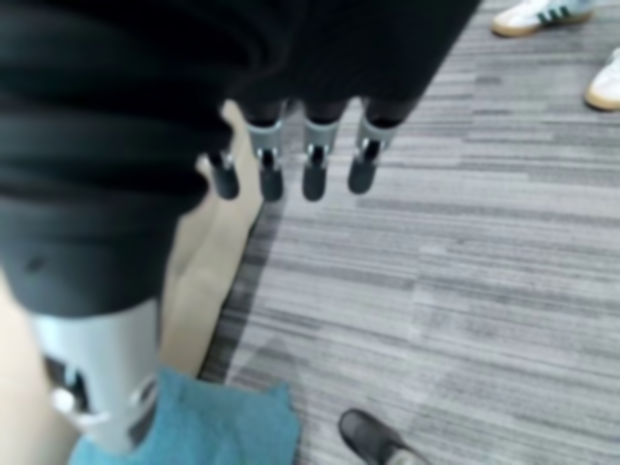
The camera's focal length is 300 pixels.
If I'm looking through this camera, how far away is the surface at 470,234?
64.5cm
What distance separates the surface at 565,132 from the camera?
68.9cm
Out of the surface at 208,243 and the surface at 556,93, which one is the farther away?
the surface at 556,93
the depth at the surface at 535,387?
50.5cm
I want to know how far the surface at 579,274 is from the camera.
55.9cm
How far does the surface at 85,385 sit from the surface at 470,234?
71.3cm
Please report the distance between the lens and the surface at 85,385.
6.4cm
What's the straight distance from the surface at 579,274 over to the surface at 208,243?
68.6cm
